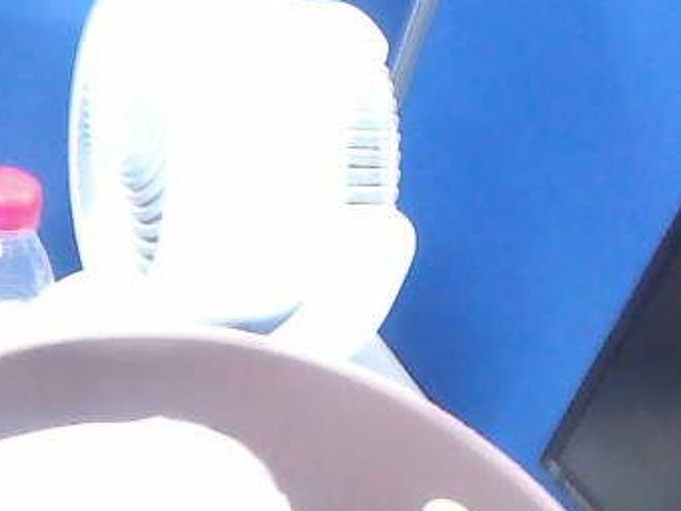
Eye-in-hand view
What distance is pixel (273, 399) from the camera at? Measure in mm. 260 millimeters, roughly.
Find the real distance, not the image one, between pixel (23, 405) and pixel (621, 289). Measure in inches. Roughly 16.0 inches in a straight line.
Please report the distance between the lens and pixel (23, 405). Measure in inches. 9.0 inches from the camera.
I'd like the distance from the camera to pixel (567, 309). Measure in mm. Roughly 588 millimeters.
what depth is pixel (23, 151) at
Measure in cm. 59.2 centimeters, roughly.
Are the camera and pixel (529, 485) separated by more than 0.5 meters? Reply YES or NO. NO
